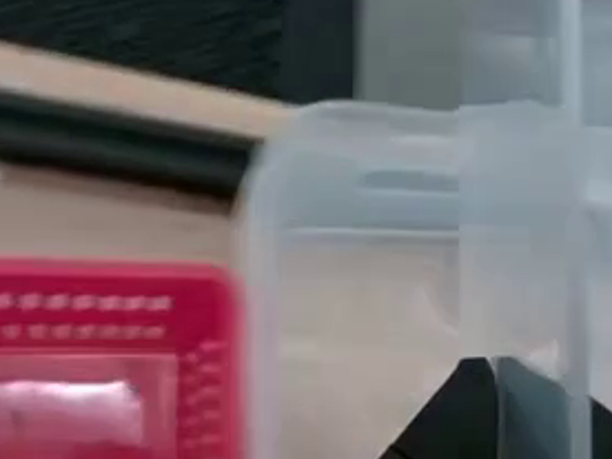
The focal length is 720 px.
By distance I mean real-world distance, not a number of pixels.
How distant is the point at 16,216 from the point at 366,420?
0.146 metres

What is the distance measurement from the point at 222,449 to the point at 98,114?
131 mm

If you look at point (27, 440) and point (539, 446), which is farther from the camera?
point (27, 440)

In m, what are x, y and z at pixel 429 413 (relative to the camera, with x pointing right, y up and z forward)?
(0.015, -0.022, 0.083)

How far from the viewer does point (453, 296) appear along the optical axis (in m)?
0.300

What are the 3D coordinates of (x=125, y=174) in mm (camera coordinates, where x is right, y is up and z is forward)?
(-65, 20, 283)

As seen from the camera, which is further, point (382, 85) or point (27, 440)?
point (382, 85)

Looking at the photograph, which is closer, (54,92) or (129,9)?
(54,92)

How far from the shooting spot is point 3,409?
0.245 meters

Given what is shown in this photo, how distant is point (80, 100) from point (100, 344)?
91 mm

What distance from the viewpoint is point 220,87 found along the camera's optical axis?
0.608 m

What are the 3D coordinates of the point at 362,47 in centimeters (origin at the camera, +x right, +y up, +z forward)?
(5.7, 17.5, 70.6)

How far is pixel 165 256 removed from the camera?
0.278 metres

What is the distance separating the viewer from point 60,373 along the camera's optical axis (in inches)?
9.87

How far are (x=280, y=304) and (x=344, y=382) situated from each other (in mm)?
39

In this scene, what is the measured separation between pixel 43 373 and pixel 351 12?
0.499 m

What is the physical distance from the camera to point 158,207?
0.931 feet

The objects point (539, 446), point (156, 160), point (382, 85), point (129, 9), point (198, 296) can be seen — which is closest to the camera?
point (539, 446)

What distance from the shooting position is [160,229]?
28.1cm

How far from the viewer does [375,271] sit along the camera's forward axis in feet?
0.969

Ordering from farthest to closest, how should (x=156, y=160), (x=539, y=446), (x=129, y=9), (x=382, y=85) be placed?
(x=382, y=85) → (x=129, y=9) → (x=156, y=160) → (x=539, y=446)

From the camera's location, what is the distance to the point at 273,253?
0.288 meters

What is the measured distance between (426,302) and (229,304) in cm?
10.8
